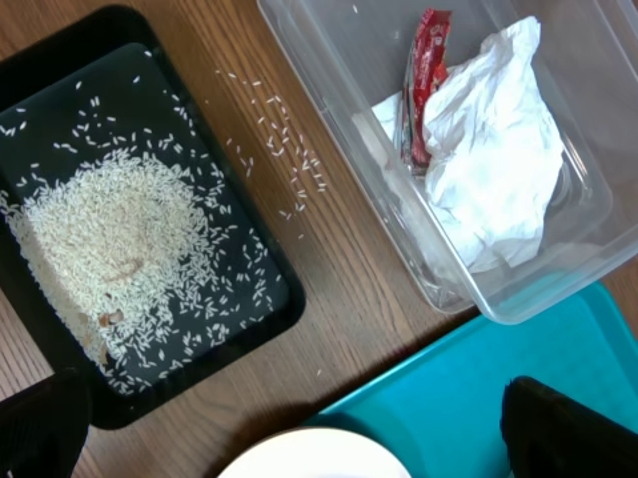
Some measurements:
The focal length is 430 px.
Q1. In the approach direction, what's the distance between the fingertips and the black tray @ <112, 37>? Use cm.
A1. 29.7

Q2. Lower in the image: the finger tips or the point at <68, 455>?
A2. the point at <68, 455>

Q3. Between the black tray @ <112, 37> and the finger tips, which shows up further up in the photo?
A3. the black tray @ <112, 37>

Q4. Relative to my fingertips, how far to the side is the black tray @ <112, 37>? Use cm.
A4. 14.5 left

